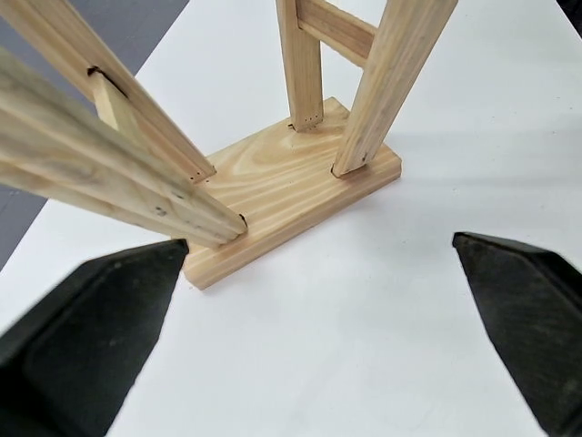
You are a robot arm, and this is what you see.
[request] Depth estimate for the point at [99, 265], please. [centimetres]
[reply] 6.5 centimetres
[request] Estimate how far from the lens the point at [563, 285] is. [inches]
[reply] 2.3 inches
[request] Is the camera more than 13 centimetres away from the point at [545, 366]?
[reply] No
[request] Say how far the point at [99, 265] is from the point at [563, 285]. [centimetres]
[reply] 10.3 centimetres
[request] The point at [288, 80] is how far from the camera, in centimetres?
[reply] 25.3 centimetres
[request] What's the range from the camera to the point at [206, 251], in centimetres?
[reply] 23.5 centimetres
